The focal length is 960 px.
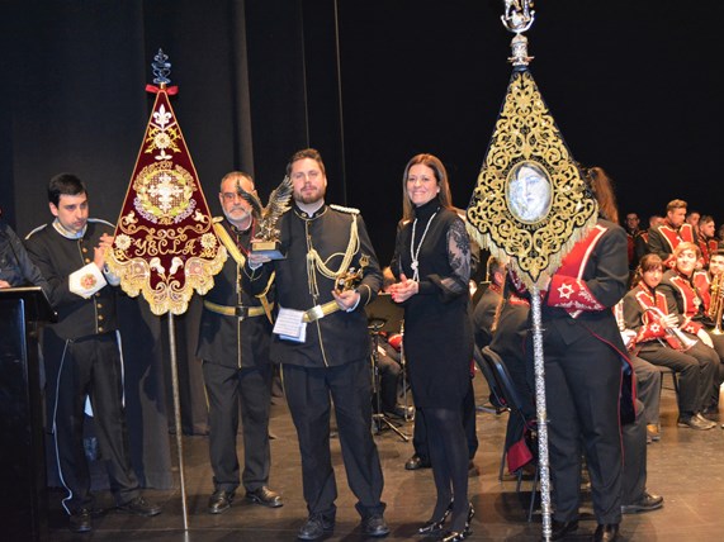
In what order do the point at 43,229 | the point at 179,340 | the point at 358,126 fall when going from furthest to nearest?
the point at 358,126
the point at 179,340
the point at 43,229

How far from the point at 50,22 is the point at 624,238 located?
359cm

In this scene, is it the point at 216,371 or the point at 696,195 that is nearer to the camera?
the point at 216,371

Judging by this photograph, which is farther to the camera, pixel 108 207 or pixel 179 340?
pixel 179 340

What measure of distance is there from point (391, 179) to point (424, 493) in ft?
30.8

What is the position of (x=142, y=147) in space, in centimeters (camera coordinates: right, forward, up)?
(-111, 487, 63)

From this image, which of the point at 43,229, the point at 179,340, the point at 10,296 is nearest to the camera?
the point at 10,296

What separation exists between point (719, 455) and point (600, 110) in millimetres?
9590

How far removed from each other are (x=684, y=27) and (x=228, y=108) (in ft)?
31.8

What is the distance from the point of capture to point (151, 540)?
15.8ft

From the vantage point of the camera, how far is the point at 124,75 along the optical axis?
18.9 ft

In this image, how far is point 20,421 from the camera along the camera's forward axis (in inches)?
143

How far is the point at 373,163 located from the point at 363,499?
10128 millimetres

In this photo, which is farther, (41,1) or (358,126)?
(358,126)

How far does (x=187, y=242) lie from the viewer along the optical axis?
195 inches

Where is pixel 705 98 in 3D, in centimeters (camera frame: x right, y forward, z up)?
(538, 1502, 271)

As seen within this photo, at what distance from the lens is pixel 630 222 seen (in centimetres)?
1469

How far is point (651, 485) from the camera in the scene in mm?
5356

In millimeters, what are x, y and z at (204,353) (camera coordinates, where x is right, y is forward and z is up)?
(-857, 5232, -453)

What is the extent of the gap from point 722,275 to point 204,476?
479cm

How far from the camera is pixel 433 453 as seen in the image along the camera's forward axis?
4.51 meters

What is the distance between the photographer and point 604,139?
14.8 m

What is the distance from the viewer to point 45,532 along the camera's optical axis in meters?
3.73
